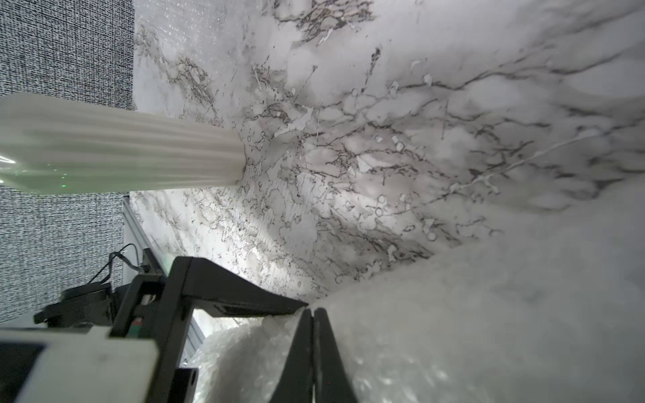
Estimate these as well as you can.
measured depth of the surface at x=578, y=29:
9.0 centimetres
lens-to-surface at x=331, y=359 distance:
6.7 centimetres
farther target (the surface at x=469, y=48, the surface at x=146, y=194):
The surface at x=146, y=194
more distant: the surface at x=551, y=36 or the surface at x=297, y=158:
The surface at x=297, y=158
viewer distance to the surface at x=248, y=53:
22.5 centimetres
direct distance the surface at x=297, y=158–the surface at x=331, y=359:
14.7 centimetres
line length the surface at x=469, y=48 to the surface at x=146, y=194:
55.7 centimetres
